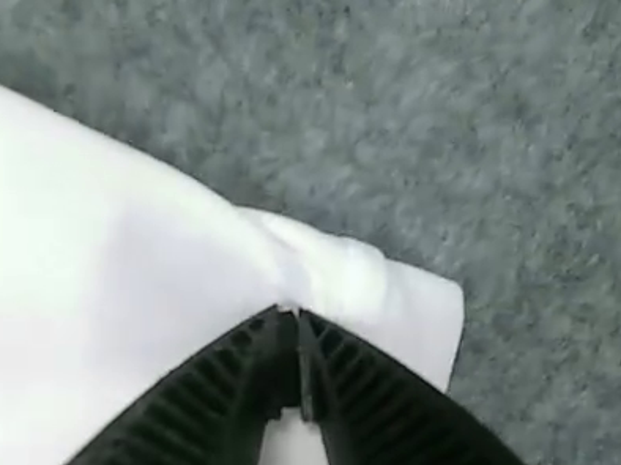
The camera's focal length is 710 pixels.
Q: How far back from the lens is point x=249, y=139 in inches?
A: 5 inches.
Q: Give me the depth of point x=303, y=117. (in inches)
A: 5 inches.
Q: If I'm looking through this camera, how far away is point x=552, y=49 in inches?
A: 5 inches.
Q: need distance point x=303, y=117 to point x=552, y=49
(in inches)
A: 2 inches.
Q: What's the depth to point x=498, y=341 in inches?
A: 5 inches.
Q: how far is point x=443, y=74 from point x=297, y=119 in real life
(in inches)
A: 1 inch.
